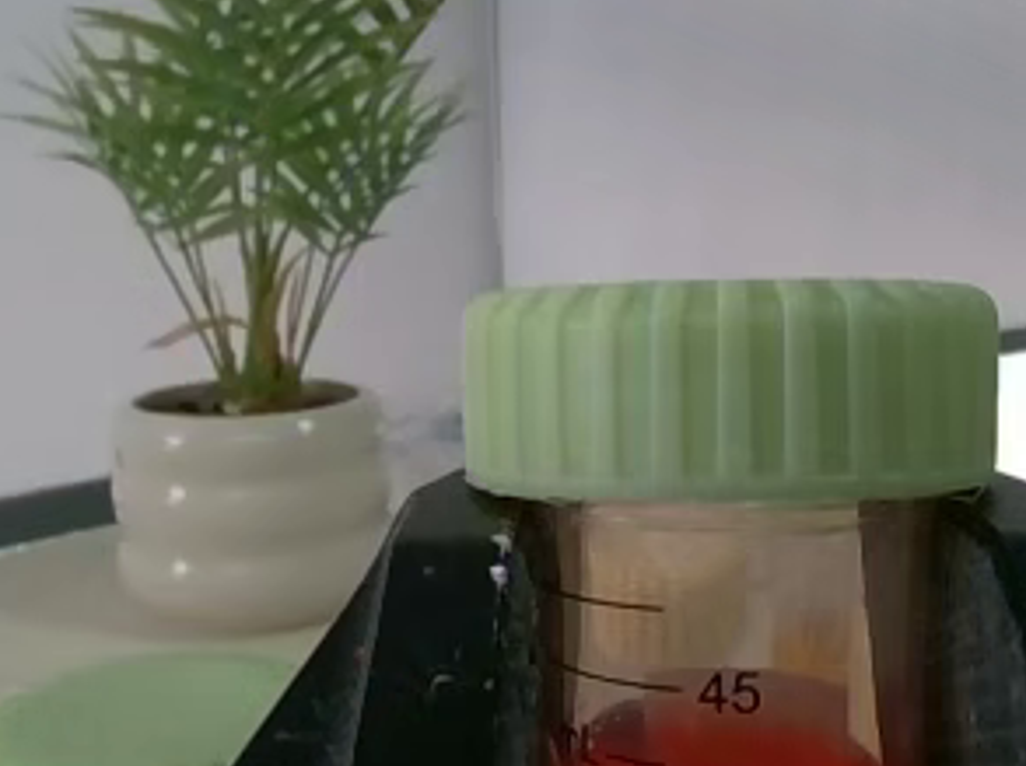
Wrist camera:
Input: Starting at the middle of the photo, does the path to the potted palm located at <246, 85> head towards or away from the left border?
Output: towards
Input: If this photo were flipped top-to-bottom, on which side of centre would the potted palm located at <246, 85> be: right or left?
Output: left
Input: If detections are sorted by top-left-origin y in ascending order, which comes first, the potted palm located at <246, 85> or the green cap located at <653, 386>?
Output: the potted palm
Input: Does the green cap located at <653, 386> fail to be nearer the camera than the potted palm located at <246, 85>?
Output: no
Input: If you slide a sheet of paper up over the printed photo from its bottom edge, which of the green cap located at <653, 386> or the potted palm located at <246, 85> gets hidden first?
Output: the green cap
